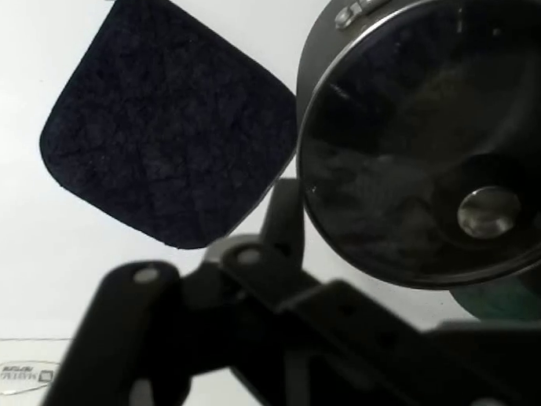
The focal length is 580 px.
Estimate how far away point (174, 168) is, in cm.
42.7
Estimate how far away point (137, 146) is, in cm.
41.8
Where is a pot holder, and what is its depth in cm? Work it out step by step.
Pixel: (169, 141)
Edges: (82, 59), (255, 204)
Apparent size = sqrt((255 - 82)^2 + (204 - 59)^2) = 226 px
True size ≈ 16.2 cm
Distance = focal length * true size / apparent size = 580 * 16.2 / 226 = 41.6 cm
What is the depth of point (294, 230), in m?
0.132
